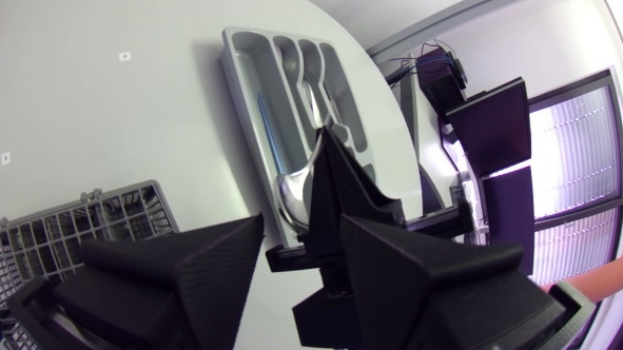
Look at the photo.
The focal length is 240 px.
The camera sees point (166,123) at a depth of 11 inches.
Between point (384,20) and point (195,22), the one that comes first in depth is point (195,22).
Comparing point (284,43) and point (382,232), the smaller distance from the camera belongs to point (382,232).
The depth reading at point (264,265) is 13 inches.
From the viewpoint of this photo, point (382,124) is 27 inches away.
